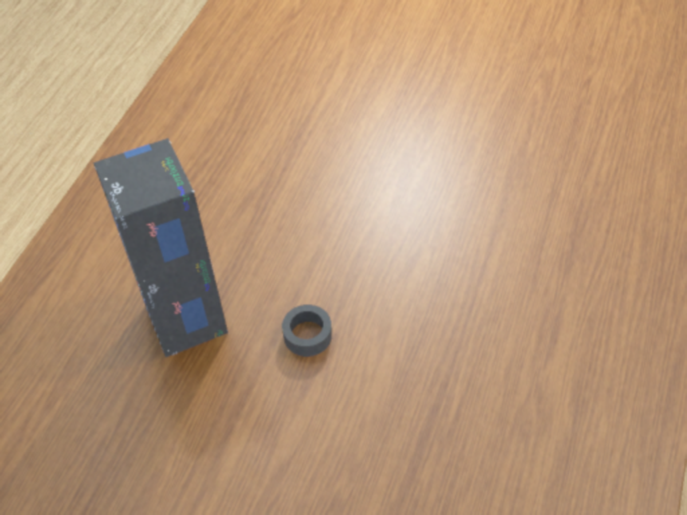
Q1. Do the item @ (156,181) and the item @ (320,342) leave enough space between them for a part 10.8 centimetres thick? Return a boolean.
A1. false

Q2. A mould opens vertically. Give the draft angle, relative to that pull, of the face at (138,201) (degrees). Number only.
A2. 89

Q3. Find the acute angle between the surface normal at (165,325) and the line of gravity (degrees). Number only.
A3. 90

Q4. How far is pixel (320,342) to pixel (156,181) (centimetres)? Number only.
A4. 22.7

